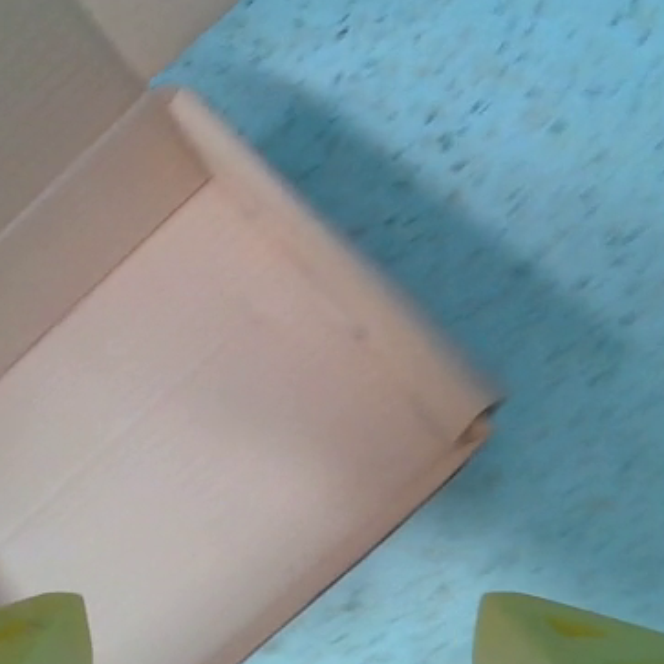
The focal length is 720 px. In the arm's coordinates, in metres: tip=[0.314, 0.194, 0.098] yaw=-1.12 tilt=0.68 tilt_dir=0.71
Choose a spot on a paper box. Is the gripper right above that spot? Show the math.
Paper box: pixel (139, 447)
Going straight down, the gripper lands at: (351, 569)
Offset right in the picture ≈ -0.057 m
Offset up in the picture ≈ 0.032 m
Picture right, in the arm's axes = (cos(yaw), sin(yaw)) = (cos(-1.12), sin(-1.12)) = (0.436, -0.900)
Picture up, in the arm's axes = (-sin(yaw), cos(yaw)) = (0.900, 0.436)
Move = offset right × picture right + offset up × picture up = -0.057 × (0.436, -0.900) + 0.032 × (0.900, 0.436) = (0.004, 0.065) m
Target = tip + move = (0.314, 0.194) + (0.004, 0.065) = (0.318, 0.259) m
Length of the move = √(0.004² + 0.065²) = 0.065 m
Lined up (within 0.02 m)? 0.065 ≥ 0.02, so no
